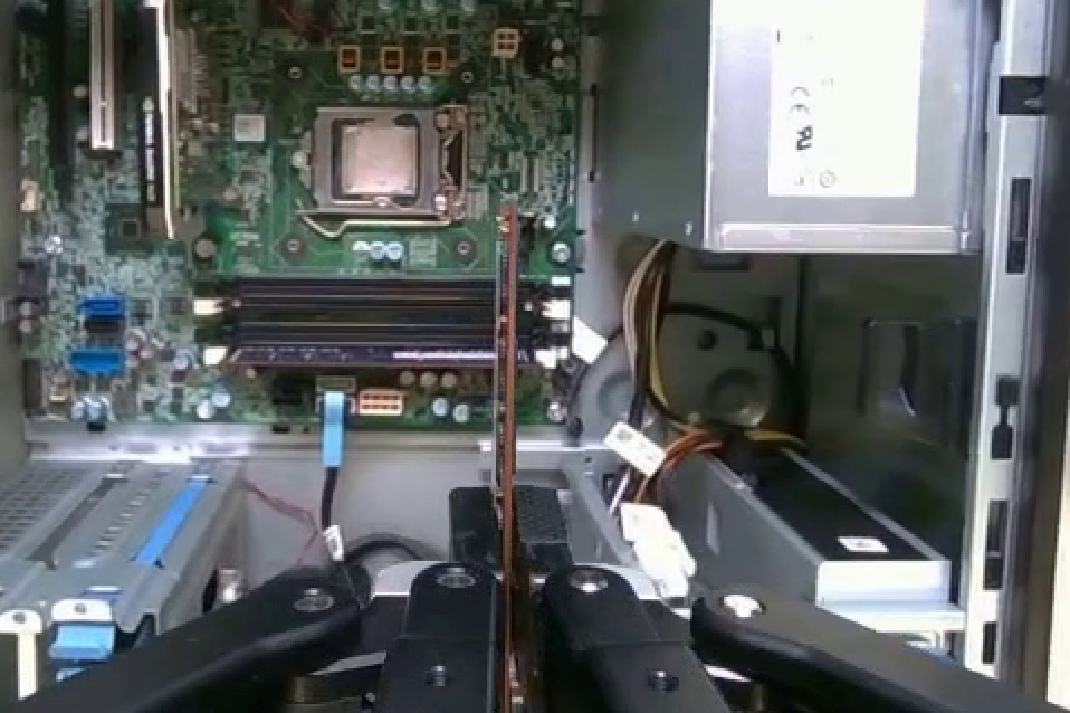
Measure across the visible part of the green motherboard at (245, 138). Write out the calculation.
Real size ≈ 24.3 cm
Opposite edges: (21, 132), (577, 147)
Apparent size = sqrt((577 - 21)^2 + (147 - 132)^2) = 556 px
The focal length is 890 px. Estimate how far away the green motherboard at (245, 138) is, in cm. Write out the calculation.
Depth = focal length * real size / apparent size = 890 * 24.3 / 556 = 38.9 cm
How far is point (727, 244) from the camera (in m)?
0.252
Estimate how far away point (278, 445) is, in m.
0.414
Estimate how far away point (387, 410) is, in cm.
38.7
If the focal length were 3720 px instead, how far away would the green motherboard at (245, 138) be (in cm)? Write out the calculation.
Depth = focal length * real size / apparent size = 3720 * 24.3 / 556 = 162.6 cm
